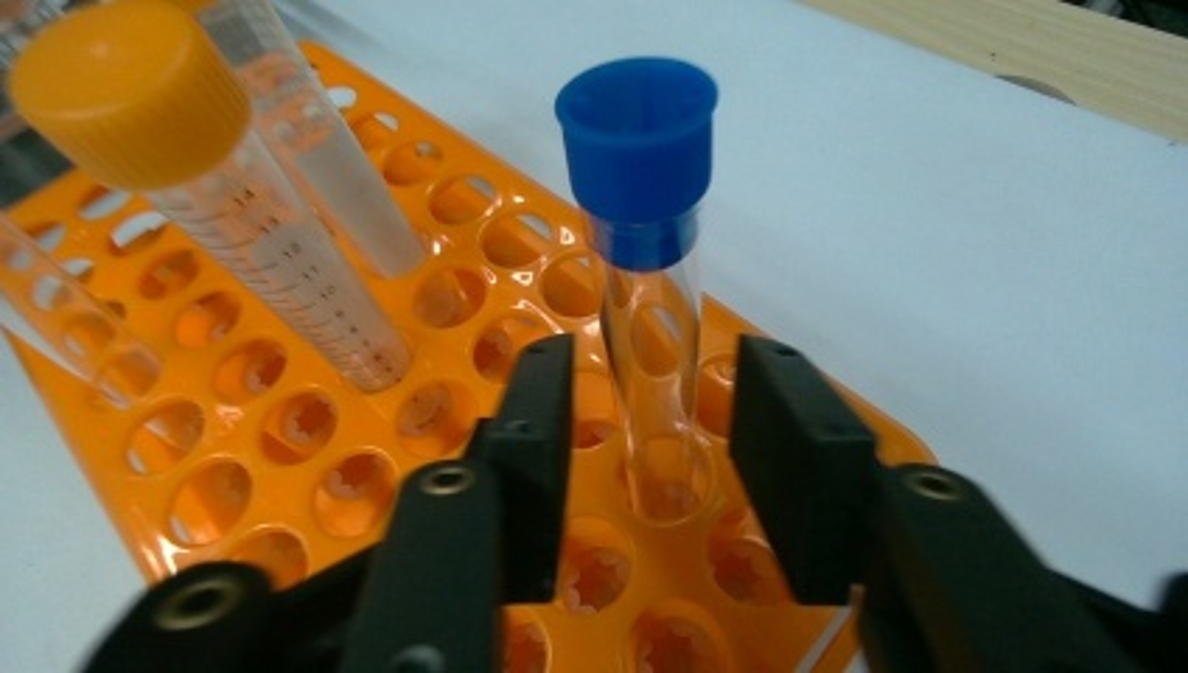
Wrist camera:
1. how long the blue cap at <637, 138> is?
It measures roughly 0.023 m.
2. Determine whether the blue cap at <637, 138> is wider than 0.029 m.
No.
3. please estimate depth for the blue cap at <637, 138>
Somewhere near 0.057 m.
